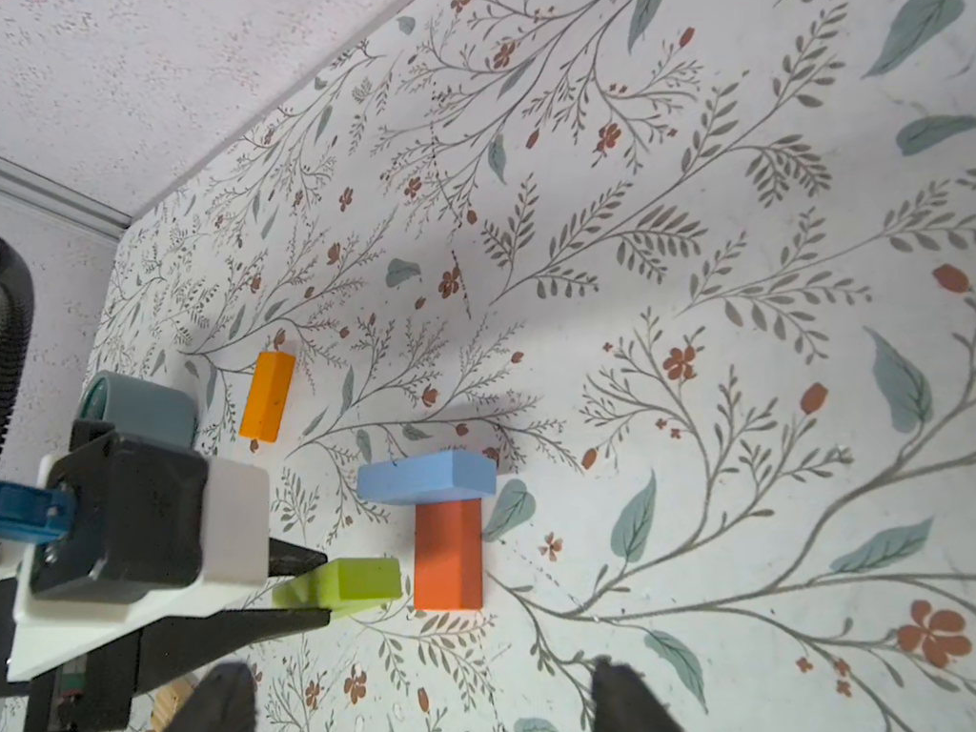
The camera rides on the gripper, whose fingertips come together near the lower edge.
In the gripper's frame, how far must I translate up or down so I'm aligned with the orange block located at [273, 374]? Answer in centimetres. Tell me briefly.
Go 13.2 centimetres down.
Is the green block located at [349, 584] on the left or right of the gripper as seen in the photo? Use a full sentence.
From the hand's current position, the green block located at [349, 584] is to the left.
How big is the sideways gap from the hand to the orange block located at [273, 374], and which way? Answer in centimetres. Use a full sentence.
Relative to the jaws, the side-to-side position of the orange block located at [273, 374] is 10.0 centimetres to the left.
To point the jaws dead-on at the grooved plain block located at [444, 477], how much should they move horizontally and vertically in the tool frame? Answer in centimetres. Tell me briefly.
It's 1.1 centimetres to the right and 7.7 centimetres down.
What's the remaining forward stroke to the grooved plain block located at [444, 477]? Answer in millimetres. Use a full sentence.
Ignoring sideways offset, the grooved plain block located at [444, 477] is ahead of the fingertips along the gripper's axis by 146 millimetres.
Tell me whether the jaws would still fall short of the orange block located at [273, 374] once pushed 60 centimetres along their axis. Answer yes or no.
No
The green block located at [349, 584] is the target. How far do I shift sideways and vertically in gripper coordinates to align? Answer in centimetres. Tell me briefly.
Move 2.7 centimetres to the left and 10.3 centimetres down.
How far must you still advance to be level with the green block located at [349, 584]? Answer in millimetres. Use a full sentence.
In the pointing direction, the distance still to close between the jaws and the green block located at [349, 584] is 118 millimetres.
